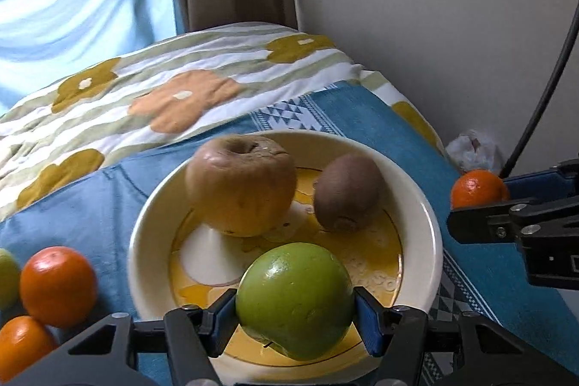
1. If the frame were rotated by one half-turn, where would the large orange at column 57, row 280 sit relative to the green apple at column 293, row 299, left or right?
Right
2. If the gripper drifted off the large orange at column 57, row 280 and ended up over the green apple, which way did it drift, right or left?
Right
